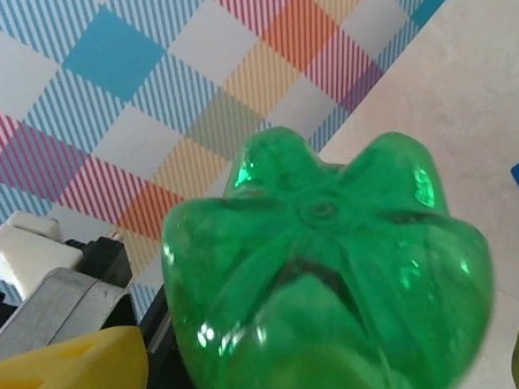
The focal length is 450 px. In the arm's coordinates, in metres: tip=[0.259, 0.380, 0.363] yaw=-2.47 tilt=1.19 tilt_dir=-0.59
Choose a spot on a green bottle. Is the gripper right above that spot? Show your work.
Green bottle: pixel (330, 292)
Where the gripper would land: (328, 349)
Gap right in the picture ≈ 0.021 m
Gap up in the picture ≈ -0.001 m
Picture right, in the arm's axes = (cos(yaw), sin(yaw)) = (cos(-2.47), sin(-2.47)) = (-0.783, -0.622)
Picture up, in the arm's axes = (-sin(yaw), cos(yaw)) = (0.622, -0.783)
Move = gap right × picture right + gap up × picture up = 0.021 × (-0.783, -0.622) + (-0.001) × (0.622, -0.783) = (-0.017, -0.012) m
New position = tip + move = (0.259, 0.380) + (-0.017, -0.012) = (0.242, 0.368) m
Length of the move = √((-0.017)² + (-0.012)²) = 0.021 m
Lined up (within 0.02 m)? 0.021 ≥ 0.02, so no
